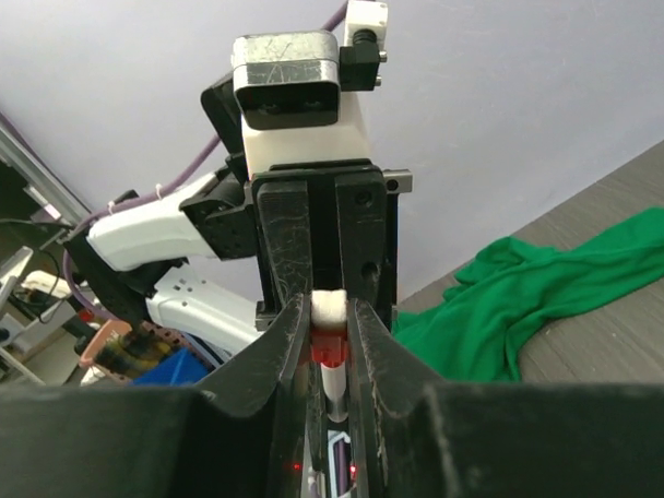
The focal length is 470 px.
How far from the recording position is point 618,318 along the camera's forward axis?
480 millimetres

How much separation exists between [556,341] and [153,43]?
0.63 metres

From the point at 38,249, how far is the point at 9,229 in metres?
0.11

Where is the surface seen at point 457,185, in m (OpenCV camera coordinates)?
(0.198, -0.101, 0.746)

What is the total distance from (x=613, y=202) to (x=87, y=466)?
71.7 centimetres

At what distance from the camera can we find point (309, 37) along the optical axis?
18.1cm

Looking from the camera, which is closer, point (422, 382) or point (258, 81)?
point (422, 382)

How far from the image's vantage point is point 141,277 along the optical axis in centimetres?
49.9

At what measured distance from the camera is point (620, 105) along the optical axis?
0.71 metres

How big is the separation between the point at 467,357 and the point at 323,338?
1.346 feet

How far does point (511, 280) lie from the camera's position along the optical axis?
54.5cm

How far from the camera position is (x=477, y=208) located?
76.4 cm

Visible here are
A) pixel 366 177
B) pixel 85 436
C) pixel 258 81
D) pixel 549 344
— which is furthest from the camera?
pixel 549 344

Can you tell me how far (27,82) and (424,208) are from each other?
1.973ft

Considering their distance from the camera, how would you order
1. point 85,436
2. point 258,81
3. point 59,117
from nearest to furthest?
point 85,436 < point 258,81 < point 59,117

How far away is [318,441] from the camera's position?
188 millimetres

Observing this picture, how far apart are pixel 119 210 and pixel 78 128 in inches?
12.81

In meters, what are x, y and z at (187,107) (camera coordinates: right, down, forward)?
(-0.206, -0.202, 0.676)

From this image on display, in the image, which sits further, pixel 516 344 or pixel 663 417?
pixel 516 344

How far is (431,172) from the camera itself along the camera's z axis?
0.74 m

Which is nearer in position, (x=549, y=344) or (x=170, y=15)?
(x=549, y=344)

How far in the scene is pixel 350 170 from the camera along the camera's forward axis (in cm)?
21.2

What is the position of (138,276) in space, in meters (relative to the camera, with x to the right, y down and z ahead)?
(-0.203, 0.029, 0.497)
